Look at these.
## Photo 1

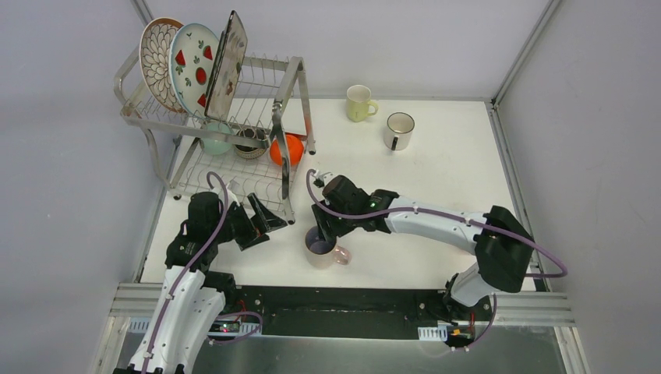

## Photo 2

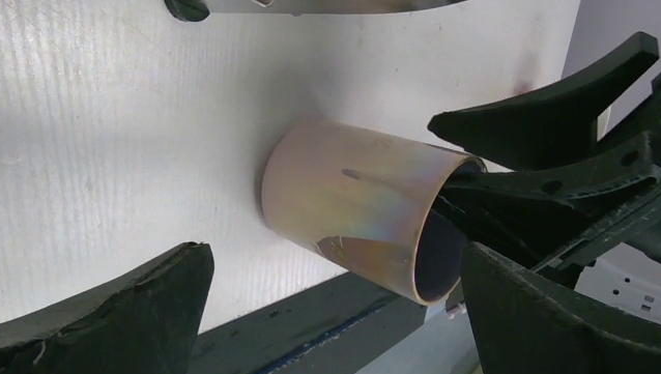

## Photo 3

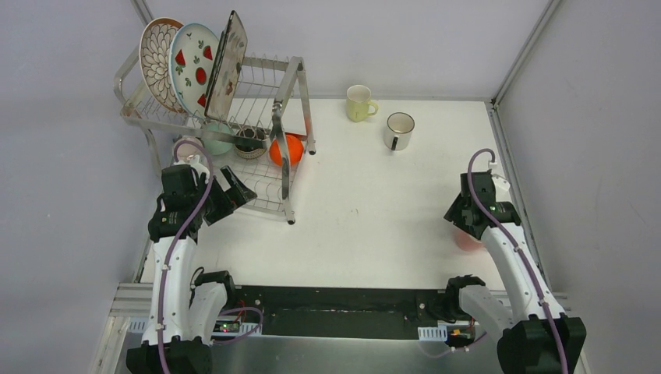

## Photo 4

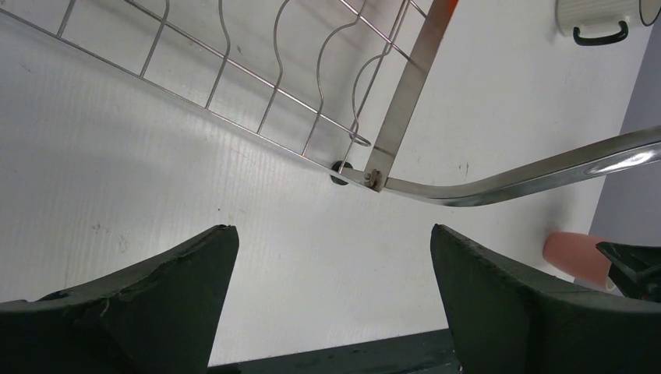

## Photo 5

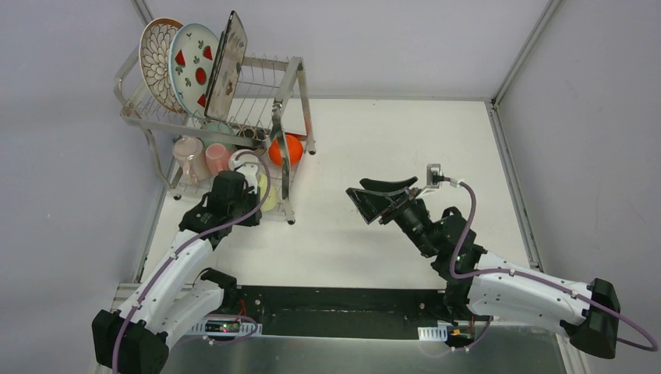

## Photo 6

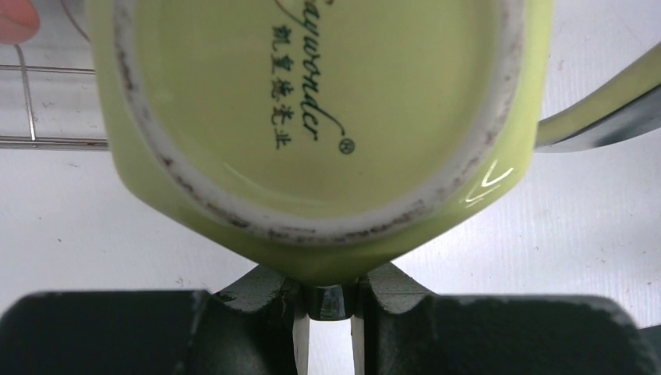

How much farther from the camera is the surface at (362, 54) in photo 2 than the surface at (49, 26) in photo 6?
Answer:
11.5 centimeters
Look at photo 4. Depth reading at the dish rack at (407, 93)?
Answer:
27.7 centimeters
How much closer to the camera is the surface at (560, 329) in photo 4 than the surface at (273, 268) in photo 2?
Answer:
25.1 centimeters
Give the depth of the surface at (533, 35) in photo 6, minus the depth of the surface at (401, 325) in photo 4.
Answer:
-36.4 centimeters
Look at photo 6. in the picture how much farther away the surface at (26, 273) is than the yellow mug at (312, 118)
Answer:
16.5 centimeters
